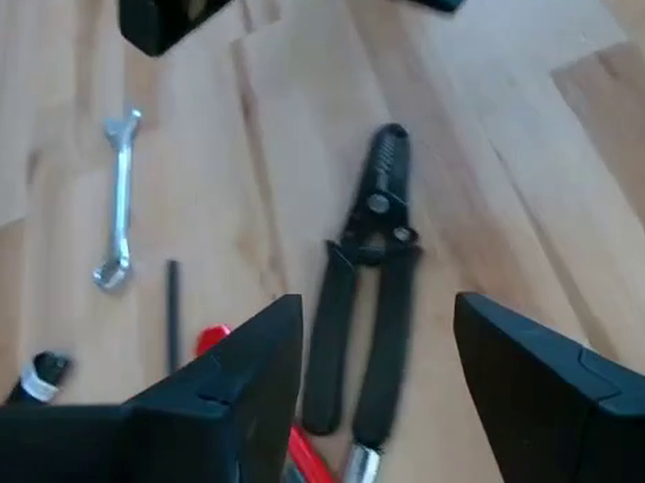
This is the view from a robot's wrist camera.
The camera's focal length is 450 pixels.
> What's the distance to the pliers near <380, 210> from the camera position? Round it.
23 centimetres
